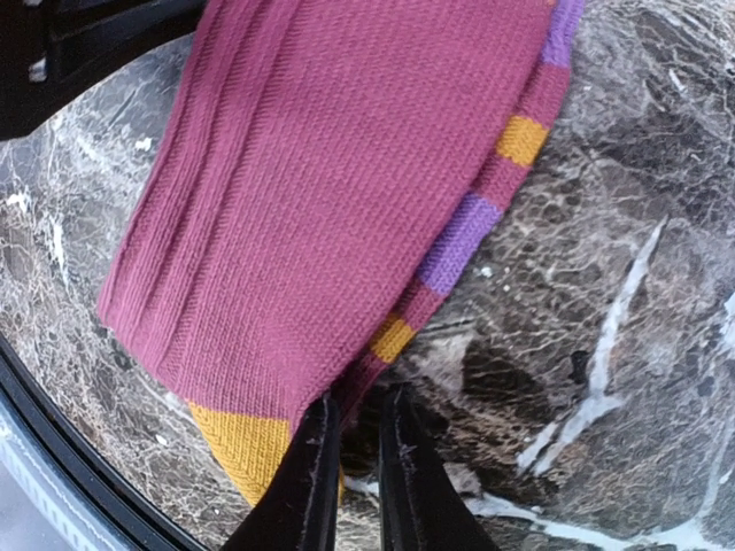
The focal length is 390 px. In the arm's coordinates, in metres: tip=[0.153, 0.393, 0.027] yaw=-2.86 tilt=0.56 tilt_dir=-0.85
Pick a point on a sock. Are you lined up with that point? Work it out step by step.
Sock: at (333, 195)
Where the gripper would land: (375, 394)
Error right in the image ≈ -0.007 m
Error up in the image ≈ 0.047 m
Image right, in the arm's axes = (cos(yaw), sin(yaw)) = (cos(-2.86), sin(-2.86)) = (-0.961, -0.278)
Image up, in the arm's axes = (-sin(yaw), cos(yaw)) = (0.278, -0.961)
Move = error right × image right + error up × image up = -0.007 × (-0.961, -0.278) + 0.047 × (0.278, -0.961) = (0.020, -0.043) m
New position = tip + move = (0.153, 0.393) + (0.020, -0.043) = (0.173, 0.350) m
Length of the move = √(0.020² + (-0.043)²) = 0.047 m
Lined up (within 0.02 m)? 0.047 ≥ 0.02, so no
